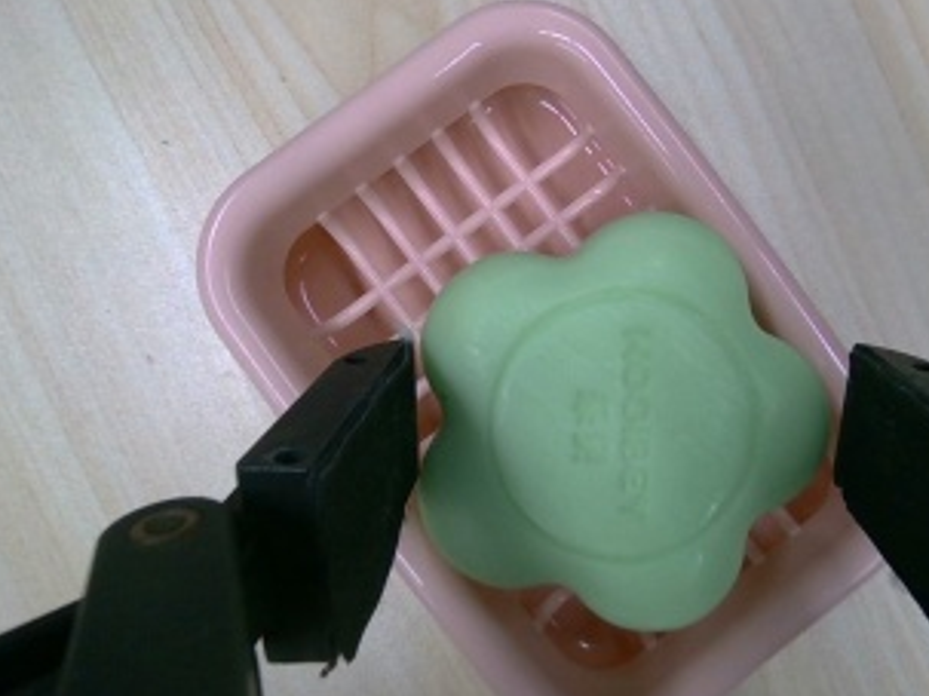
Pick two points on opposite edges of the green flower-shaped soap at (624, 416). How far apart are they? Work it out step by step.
Actual size ≈ 6.0 cm
Edge pixels: (620, 623), (628, 218)
Size in the image = sqrt((628 - 620)^2 + (623 - 218)^2) = 405 px
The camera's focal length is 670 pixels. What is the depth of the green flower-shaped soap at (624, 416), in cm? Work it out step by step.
Depth = focal length * actual size / size in the image = 670 * 6.0 / 405 = 9.9 cm
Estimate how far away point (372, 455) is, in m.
0.078
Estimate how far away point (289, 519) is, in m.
0.065
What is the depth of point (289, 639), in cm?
6.9
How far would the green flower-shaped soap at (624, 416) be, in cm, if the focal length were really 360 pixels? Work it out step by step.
Depth = focal length * actual size / size in the image = 360 * 6.0 / 405 = 5.3 cm
